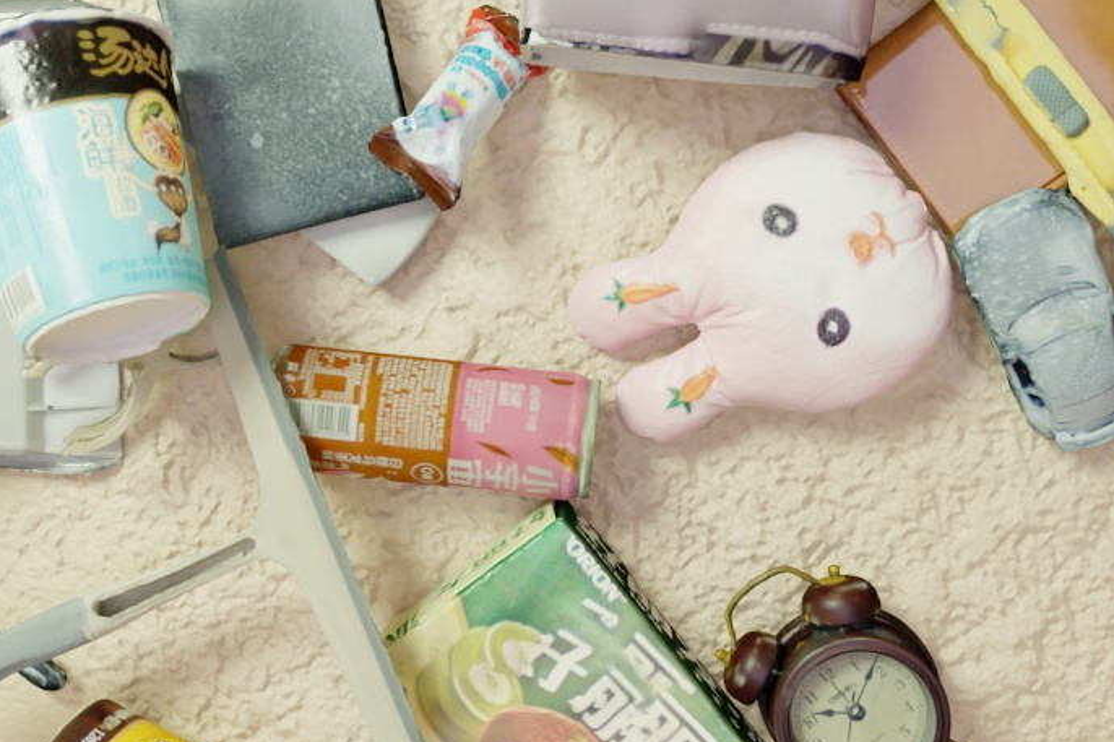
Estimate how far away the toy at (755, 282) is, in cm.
65.1
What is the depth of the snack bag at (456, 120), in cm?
64.4
